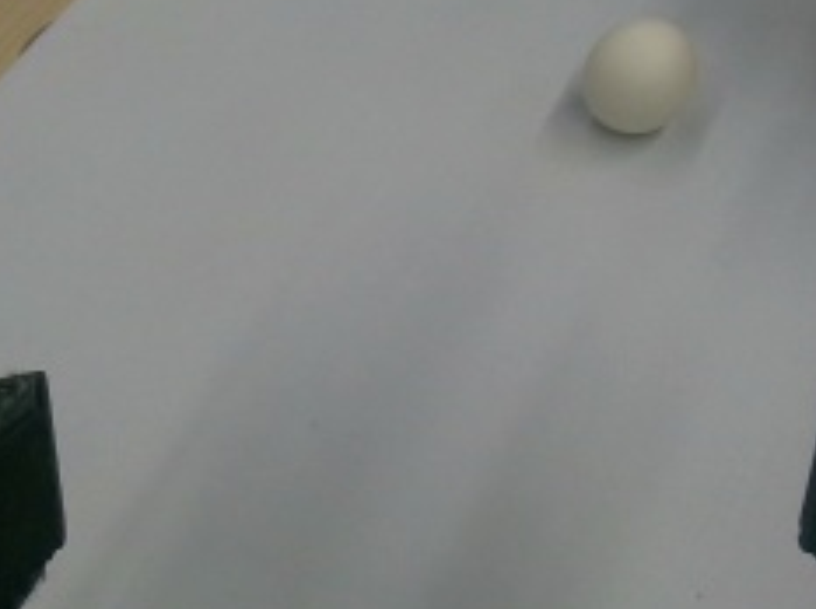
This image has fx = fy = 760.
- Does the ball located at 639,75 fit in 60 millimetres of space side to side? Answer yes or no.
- yes
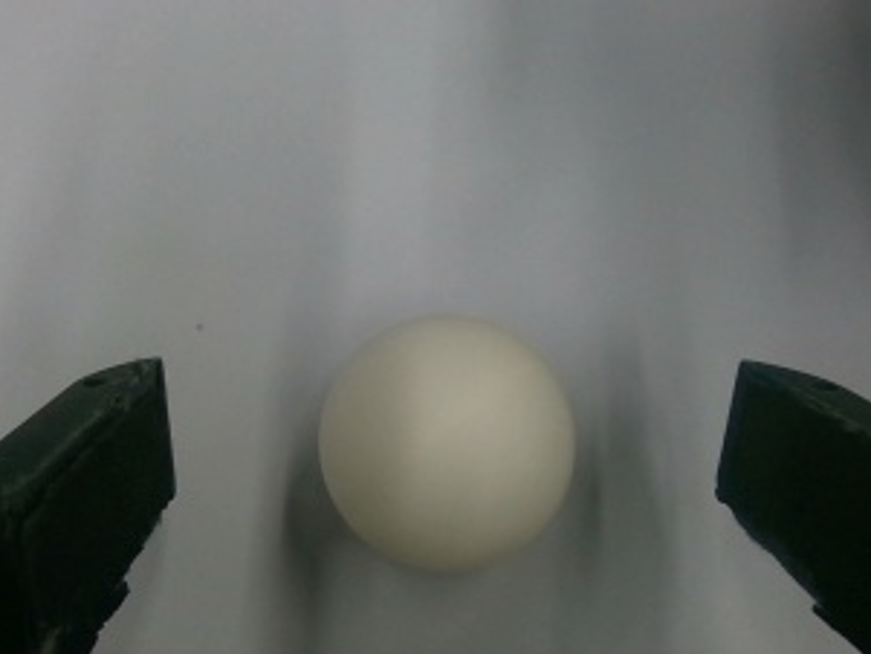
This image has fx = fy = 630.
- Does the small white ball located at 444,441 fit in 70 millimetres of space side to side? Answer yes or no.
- yes
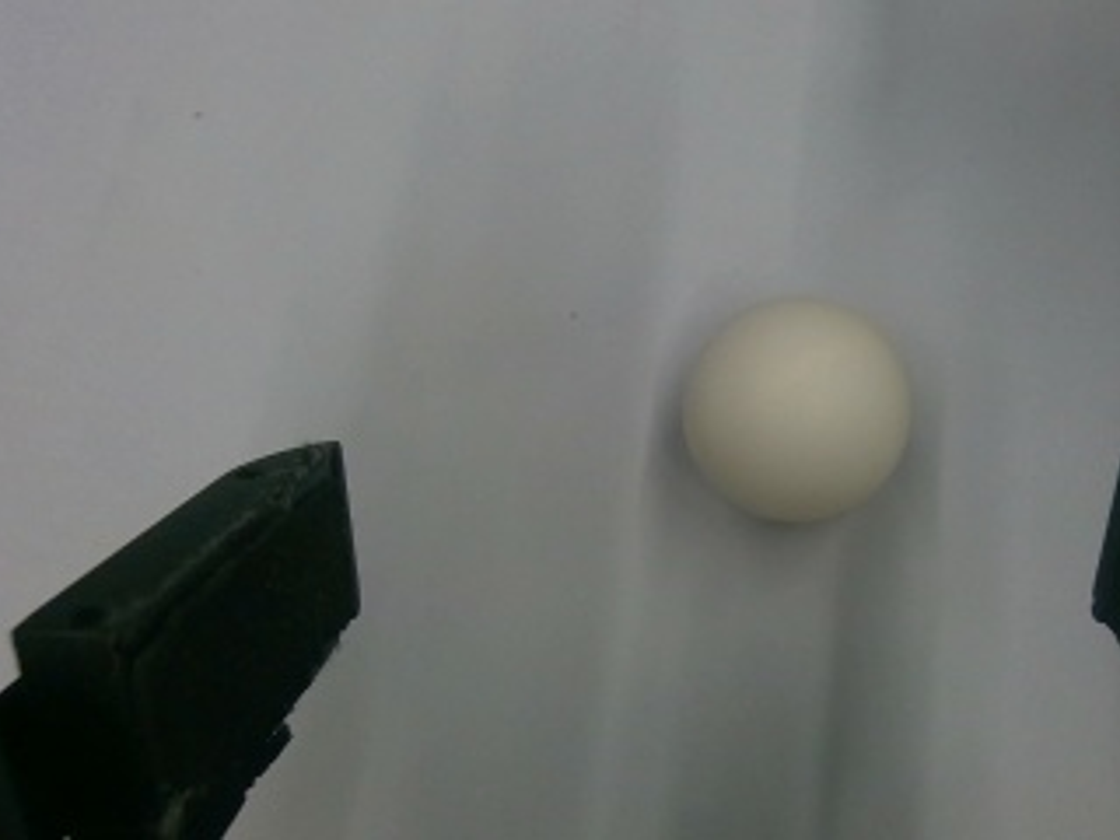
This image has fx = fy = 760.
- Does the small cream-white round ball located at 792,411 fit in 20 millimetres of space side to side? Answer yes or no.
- no
